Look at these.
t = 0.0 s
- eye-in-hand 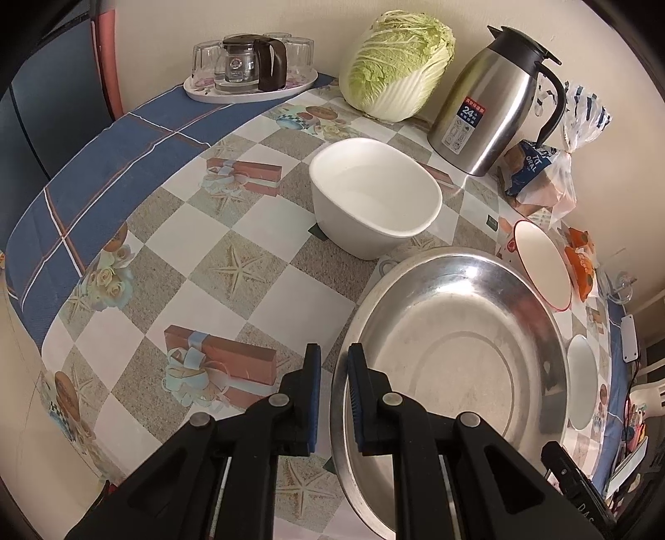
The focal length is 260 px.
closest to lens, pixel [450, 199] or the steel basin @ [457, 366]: The steel basin @ [457, 366]
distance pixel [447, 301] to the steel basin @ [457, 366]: 5cm
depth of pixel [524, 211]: 33cm
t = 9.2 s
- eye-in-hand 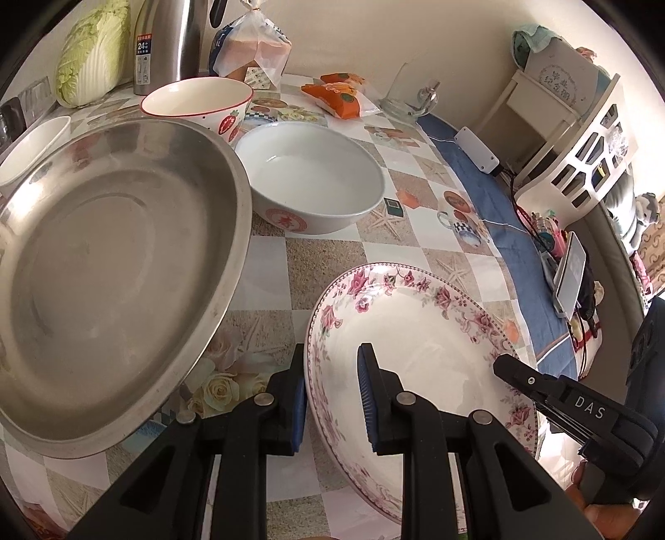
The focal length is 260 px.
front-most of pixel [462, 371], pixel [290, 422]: Pixel [290, 422]
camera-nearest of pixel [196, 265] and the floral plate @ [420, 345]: Pixel [196, 265]
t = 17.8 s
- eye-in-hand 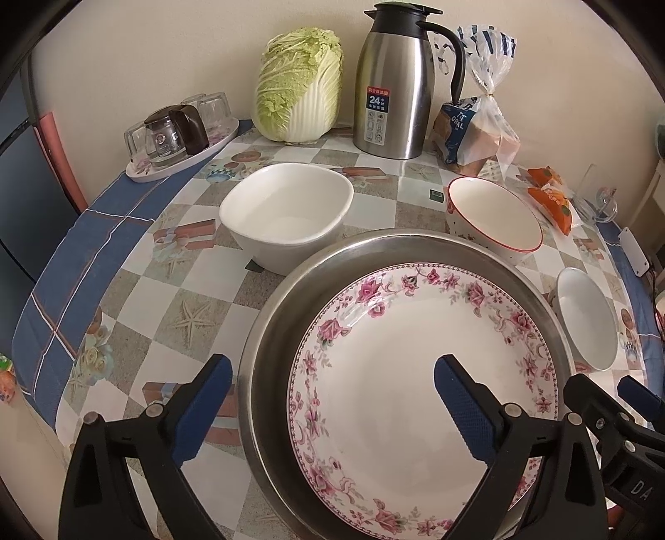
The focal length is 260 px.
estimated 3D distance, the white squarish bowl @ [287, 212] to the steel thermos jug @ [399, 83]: 26cm
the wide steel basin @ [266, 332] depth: 14cm
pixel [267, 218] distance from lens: 27cm
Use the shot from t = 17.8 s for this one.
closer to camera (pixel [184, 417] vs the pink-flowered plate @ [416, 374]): Pixel [184, 417]
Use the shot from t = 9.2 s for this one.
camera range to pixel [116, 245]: 12cm
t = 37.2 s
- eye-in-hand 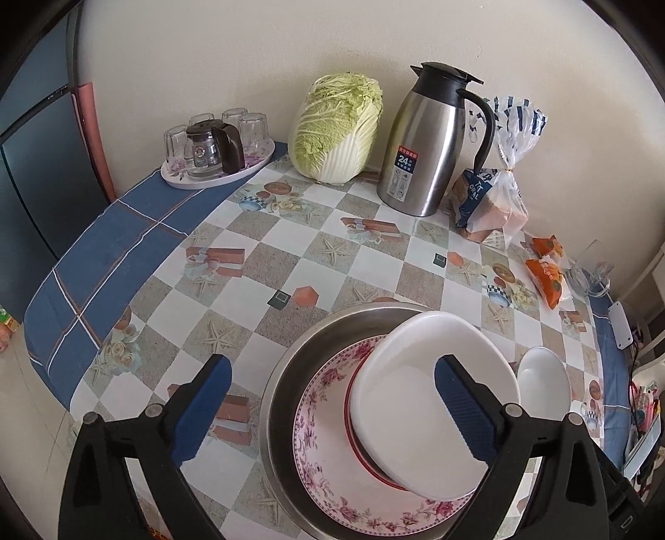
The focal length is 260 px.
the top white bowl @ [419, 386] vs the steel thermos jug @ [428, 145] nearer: The top white bowl
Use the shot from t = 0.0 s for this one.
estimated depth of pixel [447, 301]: 19cm
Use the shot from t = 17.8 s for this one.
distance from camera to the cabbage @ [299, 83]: 28cm
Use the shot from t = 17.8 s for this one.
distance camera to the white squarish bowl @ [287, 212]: 28cm
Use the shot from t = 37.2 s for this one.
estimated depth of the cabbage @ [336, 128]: 34cm
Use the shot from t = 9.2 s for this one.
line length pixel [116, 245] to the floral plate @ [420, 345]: 22cm
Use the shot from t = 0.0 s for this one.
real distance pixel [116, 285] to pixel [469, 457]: 27cm
